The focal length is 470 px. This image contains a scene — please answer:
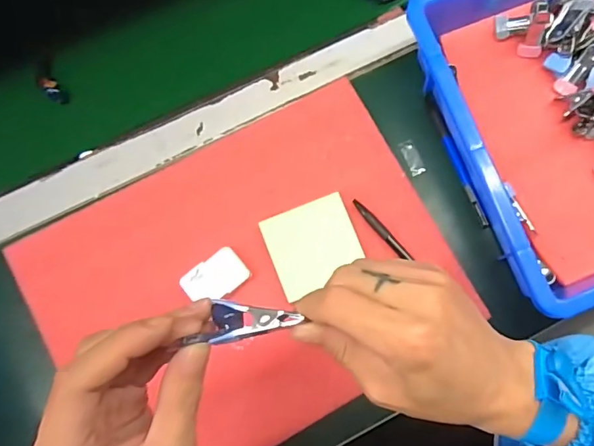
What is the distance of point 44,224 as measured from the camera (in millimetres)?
477

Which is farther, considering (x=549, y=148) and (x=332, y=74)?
(x=332, y=74)

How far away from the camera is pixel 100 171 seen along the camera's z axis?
48.3 centimetres

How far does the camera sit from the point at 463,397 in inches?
9.25

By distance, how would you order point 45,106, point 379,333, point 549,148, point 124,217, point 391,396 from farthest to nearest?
point 45,106
point 124,217
point 549,148
point 391,396
point 379,333

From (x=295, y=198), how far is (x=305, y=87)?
0.376 feet

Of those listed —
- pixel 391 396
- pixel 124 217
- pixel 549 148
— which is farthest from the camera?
pixel 124 217

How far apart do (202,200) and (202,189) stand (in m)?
0.011

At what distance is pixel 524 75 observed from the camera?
0.425 meters

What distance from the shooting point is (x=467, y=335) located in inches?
9.33

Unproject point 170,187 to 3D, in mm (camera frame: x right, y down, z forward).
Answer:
(-112, -33, 463)

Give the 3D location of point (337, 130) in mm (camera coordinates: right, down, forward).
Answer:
(41, -89, 454)

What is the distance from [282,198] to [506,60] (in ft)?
0.826

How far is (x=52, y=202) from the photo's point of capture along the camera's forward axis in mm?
480

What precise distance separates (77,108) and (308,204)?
17.80 inches

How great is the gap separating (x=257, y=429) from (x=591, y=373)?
26.6cm

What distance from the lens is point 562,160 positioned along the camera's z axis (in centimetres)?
41.0

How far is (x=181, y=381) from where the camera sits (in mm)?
259

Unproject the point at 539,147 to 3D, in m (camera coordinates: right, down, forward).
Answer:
(0.229, -0.072, 0.416)

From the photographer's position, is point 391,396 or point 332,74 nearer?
point 391,396

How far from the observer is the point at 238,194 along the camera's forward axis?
0.457m

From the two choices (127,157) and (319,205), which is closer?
(319,205)

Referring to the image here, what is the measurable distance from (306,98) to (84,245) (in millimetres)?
244
